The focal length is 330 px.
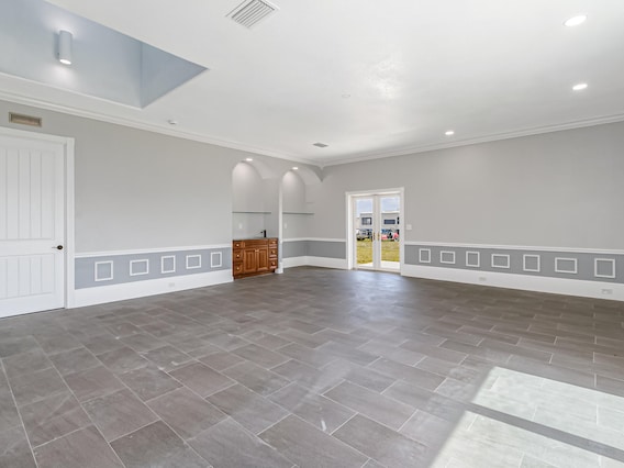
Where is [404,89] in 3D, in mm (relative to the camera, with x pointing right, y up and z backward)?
(1212, 1883, -4233)

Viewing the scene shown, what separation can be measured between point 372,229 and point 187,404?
680 cm

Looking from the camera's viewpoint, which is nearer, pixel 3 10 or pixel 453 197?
pixel 3 10

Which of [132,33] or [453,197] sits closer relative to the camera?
[132,33]

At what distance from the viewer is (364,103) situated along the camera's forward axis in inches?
187

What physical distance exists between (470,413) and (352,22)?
3.23m

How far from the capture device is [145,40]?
10.4 feet

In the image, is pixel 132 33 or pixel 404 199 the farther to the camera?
pixel 404 199

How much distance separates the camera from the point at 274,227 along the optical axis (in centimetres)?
856

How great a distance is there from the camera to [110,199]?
533 centimetres

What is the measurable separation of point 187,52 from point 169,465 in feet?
11.6

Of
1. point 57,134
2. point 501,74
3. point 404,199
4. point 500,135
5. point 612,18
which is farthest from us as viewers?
point 404,199

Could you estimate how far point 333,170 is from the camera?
9072mm

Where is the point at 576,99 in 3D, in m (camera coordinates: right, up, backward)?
(3.74, 1.90, -4.57)

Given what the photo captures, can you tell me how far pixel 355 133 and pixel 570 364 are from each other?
4.79m

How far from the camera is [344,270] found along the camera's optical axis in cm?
863

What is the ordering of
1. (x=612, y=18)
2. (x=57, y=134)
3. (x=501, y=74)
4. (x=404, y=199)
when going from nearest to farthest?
(x=612, y=18)
(x=501, y=74)
(x=57, y=134)
(x=404, y=199)

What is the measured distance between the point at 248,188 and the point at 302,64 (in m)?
5.08

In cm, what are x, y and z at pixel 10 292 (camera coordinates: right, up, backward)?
(-415, -81, -453)

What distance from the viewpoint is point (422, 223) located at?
24.5 ft

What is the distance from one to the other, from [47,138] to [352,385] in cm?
532

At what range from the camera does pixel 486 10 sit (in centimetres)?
268

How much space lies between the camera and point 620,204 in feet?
17.1
